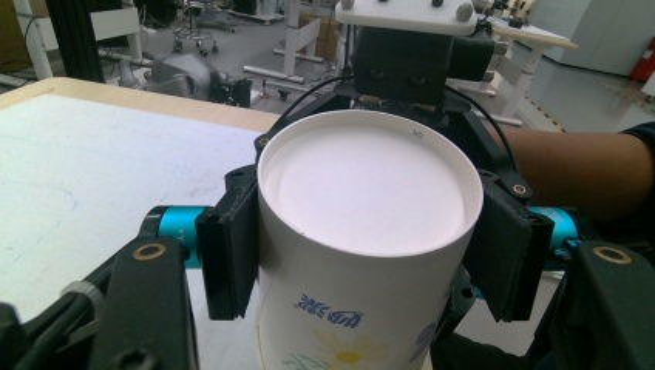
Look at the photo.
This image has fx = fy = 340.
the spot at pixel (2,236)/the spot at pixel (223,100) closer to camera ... The spot at pixel (2,236)
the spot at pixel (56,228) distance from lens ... 0.277 m
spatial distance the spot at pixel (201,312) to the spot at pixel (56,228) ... 0.152 m
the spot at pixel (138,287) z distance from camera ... 0.055 m
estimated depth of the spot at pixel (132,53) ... 2.427 m
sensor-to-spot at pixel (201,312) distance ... 0.236 m
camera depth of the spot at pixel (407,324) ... 0.072 m
